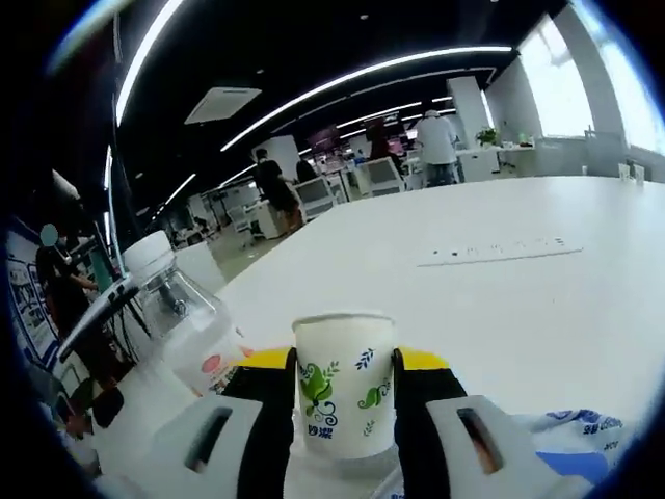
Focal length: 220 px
(1) I'd like the distance from the camera to point 341,198.
Solution: Approximately 327.9 centimeters
(2) How far away does point 445,110 sit from the point where this was shot?
Solution: Approximately 418.6 centimeters
(3) What depth would a depth sensor at the camera report for point 336,414?
Solution: Approximately 8.5 centimeters
(4) closer to camera: point 427,215 or point 197,326?
Solution: Point 197,326
(5) Along the viewing direction, how far away is point 510,211?
Solution: Approximately 37.9 centimeters
(6) Report the depth value at point 480,95.
Solution: Approximately 335.9 centimeters
